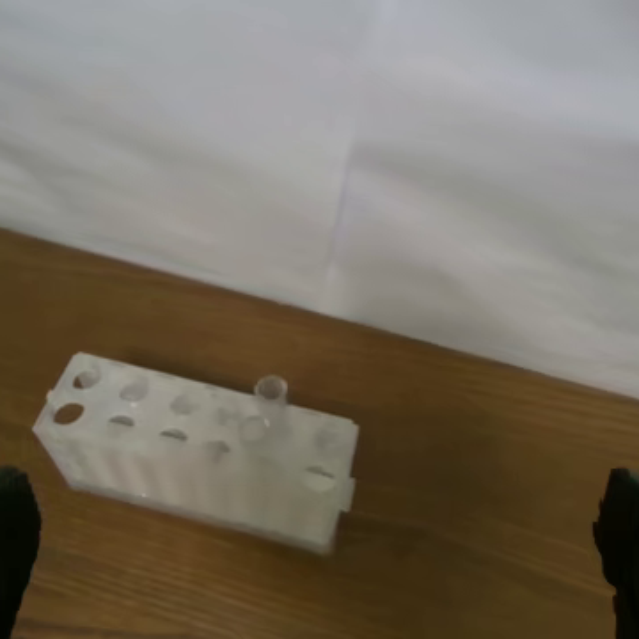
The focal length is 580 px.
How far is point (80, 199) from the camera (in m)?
0.472
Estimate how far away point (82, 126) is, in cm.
41.1
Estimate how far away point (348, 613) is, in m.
0.364
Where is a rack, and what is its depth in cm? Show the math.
Position in the image: (149, 451)
Edges: (47, 399), (354, 480)
Apparent size = sqrt((354 - 47)^2 + (480 - 399)^2) = 318 px
Actual size: about 18.2 cm
Distance from the camera = focal length * actual size / apparent size = 580 * 18.2 / 318 = 33.2 cm
